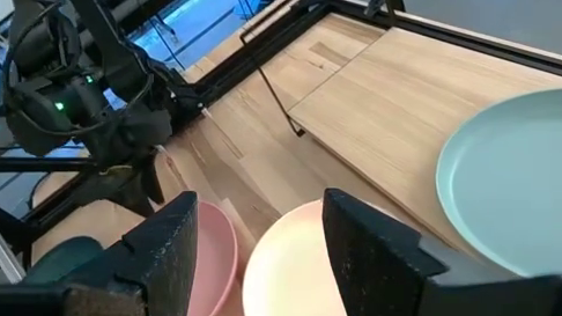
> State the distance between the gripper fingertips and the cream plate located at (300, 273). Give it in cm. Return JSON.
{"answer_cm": 32.9}
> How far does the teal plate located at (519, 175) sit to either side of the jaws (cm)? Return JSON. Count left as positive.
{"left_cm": -22.7}
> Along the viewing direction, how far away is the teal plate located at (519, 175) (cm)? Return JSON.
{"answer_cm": 30.2}
